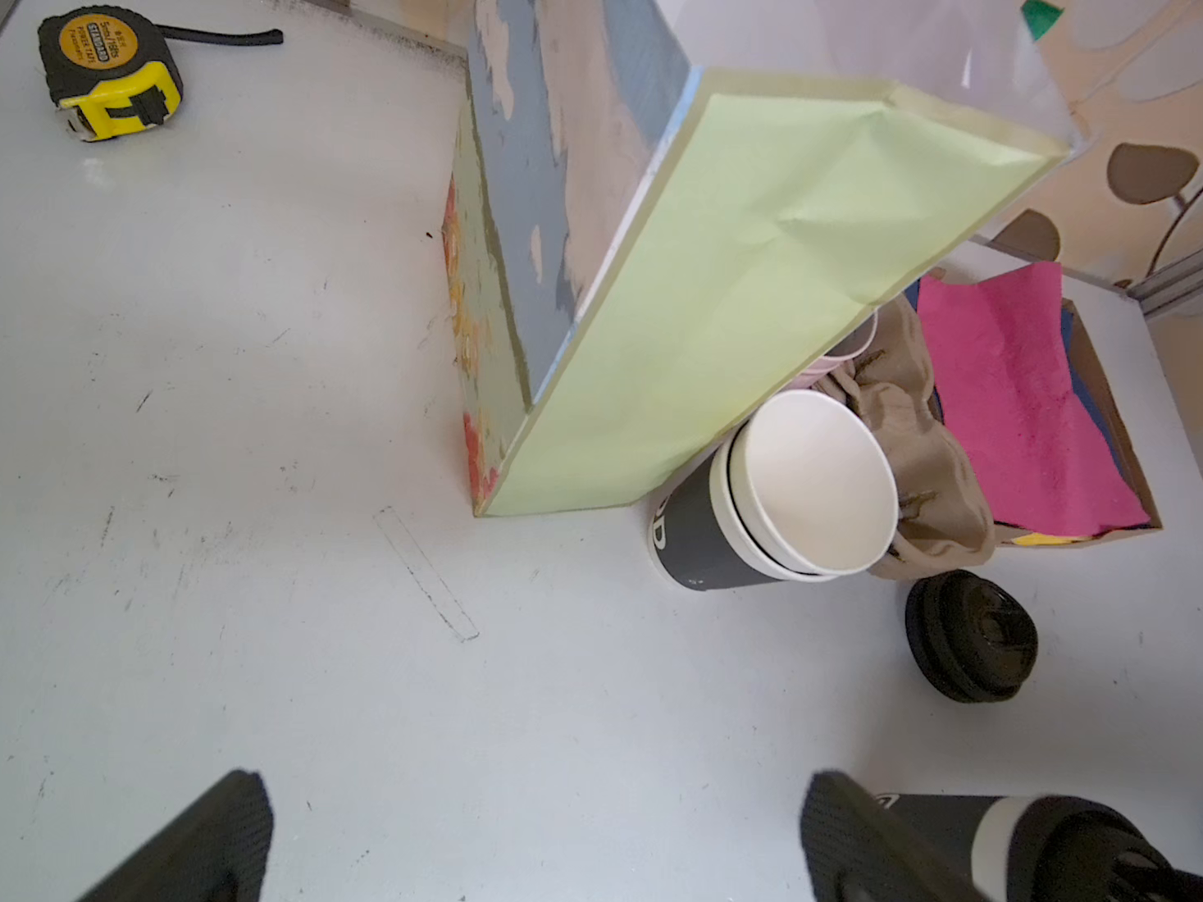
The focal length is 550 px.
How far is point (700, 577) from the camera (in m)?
0.329
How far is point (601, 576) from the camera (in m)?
0.351
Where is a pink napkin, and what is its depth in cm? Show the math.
Pixel: (1052, 483)
Endpoints: (981, 283), (1069, 535)
Size in the image = sqrt((1069 - 981)**2 + (535 - 283)**2) = 267 px
True size ~ 20.4 cm
Depth = focal length * true size / size in the image = 550 * 20.4 / 267 = 42.0 cm
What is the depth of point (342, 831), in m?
0.272
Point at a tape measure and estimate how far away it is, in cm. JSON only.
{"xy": [111, 73], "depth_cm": 32.8}
